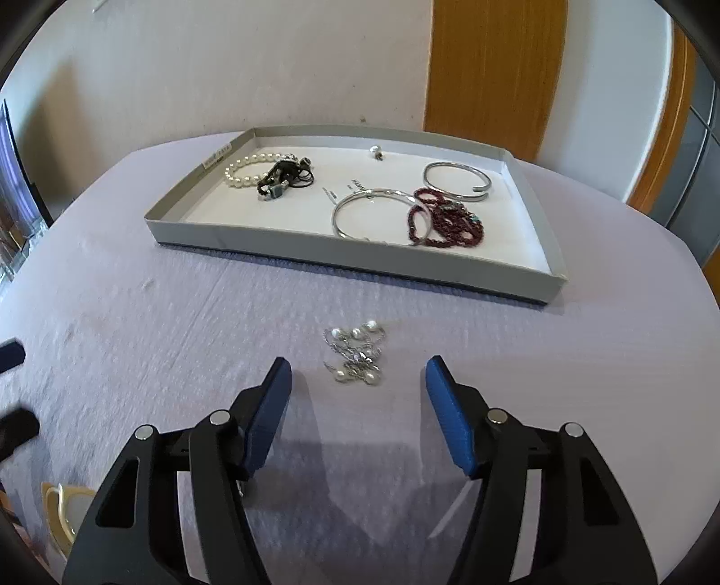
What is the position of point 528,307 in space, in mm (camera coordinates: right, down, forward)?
(106, 9, 149)

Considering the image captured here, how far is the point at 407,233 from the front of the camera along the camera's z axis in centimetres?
18.6

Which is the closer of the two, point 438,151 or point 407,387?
point 407,387

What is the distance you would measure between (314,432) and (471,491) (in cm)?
7.5

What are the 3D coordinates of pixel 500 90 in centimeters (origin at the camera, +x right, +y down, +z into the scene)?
(17.2, -24.7, 23.5)

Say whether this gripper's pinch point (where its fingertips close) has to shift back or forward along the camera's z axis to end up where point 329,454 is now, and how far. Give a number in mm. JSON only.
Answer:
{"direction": "back", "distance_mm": 26}

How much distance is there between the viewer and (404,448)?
0.342 ft

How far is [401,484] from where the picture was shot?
94 mm

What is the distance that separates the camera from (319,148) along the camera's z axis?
28.0 cm

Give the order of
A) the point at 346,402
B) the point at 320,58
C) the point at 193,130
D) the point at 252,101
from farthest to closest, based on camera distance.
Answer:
1. the point at 193,130
2. the point at 252,101
3. the point at 320,58
4. the point at 346,402

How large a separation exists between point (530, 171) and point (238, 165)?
344 millimetres

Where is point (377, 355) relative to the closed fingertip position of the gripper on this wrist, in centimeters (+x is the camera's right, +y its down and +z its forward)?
(0.8, -0.6, 0.3)

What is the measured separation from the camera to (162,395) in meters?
0.11

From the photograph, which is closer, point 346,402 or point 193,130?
point 346,402

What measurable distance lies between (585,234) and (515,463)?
25.5cm

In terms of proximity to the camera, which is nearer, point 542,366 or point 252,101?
point 542,366

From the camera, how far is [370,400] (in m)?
0.12

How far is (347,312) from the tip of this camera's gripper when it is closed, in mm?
33

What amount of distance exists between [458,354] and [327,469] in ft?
0.27

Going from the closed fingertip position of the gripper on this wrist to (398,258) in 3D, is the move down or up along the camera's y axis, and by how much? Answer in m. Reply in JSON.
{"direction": "up", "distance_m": 0.055}

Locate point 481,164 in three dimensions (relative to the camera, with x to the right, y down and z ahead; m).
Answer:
(0.133, -0.140, 0.255)

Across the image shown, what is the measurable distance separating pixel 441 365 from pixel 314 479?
0.07 meters

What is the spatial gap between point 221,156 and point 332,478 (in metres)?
0.29

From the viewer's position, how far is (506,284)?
0.14 meters

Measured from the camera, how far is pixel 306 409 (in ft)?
0.38

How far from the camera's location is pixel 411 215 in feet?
0.64

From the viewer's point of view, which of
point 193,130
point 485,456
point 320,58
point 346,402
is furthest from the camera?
point 193,130
